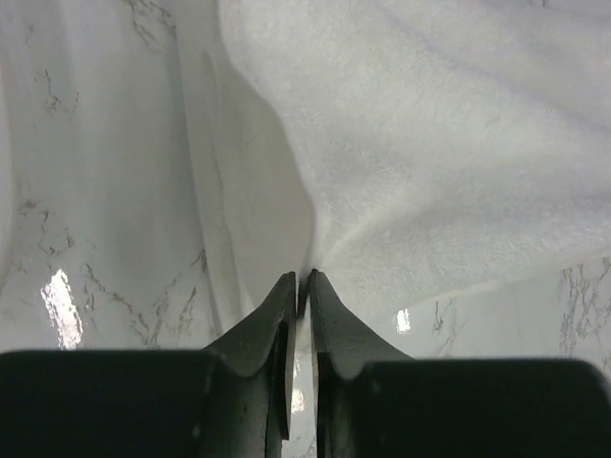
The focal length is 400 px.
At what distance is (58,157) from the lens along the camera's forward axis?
185mm

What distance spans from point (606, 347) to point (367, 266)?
0.973 ft

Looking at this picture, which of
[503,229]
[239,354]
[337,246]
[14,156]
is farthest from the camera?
[503,229]

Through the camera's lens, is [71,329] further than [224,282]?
No

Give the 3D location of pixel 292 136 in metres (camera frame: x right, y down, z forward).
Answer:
(-0.007, -0.054, 0.233)

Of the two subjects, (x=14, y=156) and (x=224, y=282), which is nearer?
(x=14, y=156)

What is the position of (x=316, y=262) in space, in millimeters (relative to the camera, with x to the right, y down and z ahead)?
(6, 19, 233)

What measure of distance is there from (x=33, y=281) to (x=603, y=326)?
46.0cm

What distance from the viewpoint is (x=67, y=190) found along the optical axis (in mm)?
187

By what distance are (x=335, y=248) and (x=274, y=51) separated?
4.71 inches

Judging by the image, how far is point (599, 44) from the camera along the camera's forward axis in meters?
0.340

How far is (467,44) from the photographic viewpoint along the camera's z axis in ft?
0.950

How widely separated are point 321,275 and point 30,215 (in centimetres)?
14.0

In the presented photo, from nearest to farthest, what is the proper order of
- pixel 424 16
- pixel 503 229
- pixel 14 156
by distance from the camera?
pixel 14 156 → pixel 424 16 → pixel 503 229

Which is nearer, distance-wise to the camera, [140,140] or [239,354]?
[239,354]

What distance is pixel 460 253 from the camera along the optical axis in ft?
0.911

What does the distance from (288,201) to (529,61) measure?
235 mm

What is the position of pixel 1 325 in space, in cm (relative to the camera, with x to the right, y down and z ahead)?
(-13.7, 4.3, 17.8)

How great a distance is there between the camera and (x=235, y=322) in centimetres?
22.4

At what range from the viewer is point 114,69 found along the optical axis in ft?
0.639

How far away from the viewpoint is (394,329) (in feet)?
0.888

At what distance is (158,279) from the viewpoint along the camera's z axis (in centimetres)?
20.6

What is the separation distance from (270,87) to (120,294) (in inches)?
5.42
